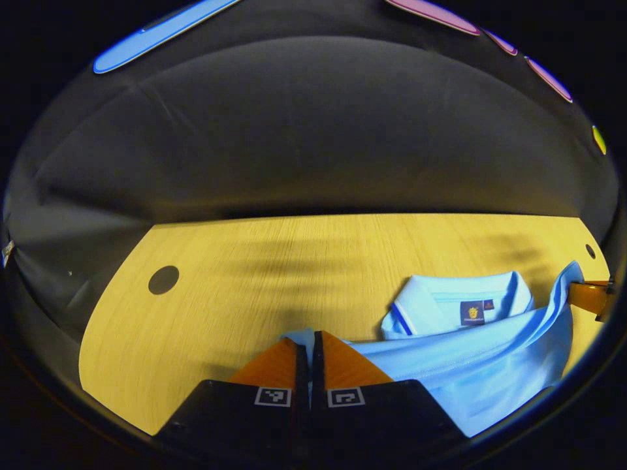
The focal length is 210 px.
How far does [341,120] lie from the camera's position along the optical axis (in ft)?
0.591

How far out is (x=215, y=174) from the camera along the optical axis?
0.747 ft

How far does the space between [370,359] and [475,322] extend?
0.412 ft

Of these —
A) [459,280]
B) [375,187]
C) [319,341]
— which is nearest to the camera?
[319,341]

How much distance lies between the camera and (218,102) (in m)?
0.152

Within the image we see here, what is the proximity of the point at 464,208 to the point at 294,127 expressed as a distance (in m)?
0.288

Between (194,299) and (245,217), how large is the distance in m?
0.150

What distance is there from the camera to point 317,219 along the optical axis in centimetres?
29.9

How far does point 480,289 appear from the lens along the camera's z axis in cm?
17.4

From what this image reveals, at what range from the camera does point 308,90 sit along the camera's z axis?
0.151 m

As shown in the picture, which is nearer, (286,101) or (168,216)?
(286,101)

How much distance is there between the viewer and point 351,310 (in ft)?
0.630

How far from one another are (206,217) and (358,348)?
11.21 inches

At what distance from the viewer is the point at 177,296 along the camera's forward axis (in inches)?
8.22

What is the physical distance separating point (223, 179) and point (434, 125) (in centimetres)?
26.1

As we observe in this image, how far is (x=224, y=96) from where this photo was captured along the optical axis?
0.147m

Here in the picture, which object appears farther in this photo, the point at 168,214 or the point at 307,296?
the point at 168,214

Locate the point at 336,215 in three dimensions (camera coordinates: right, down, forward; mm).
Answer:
(34, -33, 303)

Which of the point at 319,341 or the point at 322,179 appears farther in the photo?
the point at 322,179

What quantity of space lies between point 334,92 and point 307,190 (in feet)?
0.460

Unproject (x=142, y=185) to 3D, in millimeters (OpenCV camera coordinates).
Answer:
(-249, -85, 222)

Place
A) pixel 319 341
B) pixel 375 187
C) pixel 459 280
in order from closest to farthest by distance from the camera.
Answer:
pixel 319 341
pixel 459 280
pixel 375 187

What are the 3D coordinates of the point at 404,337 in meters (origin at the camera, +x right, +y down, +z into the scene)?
(0.082, 0.104, 0.153)
